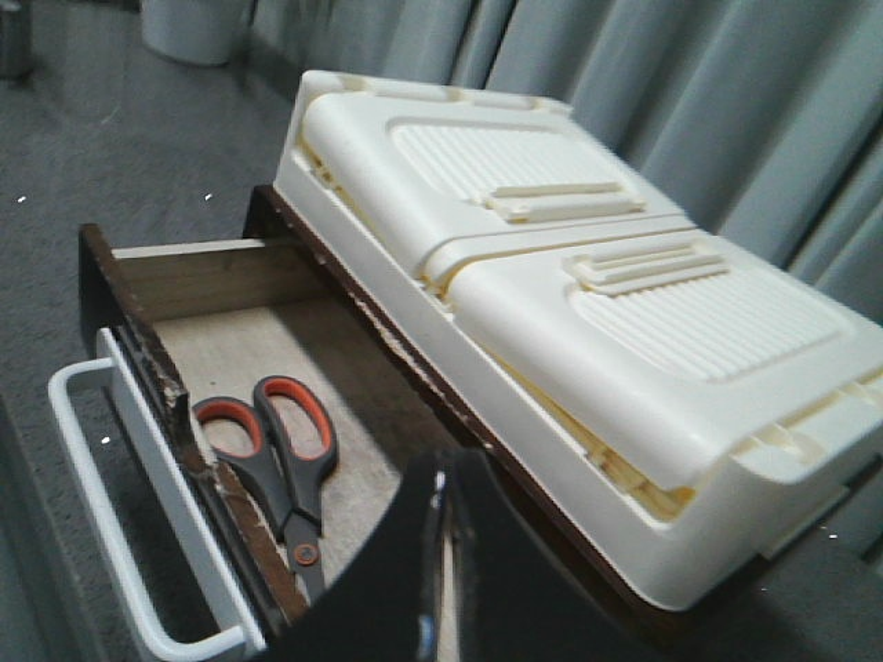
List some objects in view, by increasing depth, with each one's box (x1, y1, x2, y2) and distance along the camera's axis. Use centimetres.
1. white plastic case: [275, 72, 883, 610]; 25.0 cm
2. black scissors: [193, 375, 338, 604]; 34.8 cm
3. brown wooden drawer: [80, 226, 457, 639]; 42.8 cm

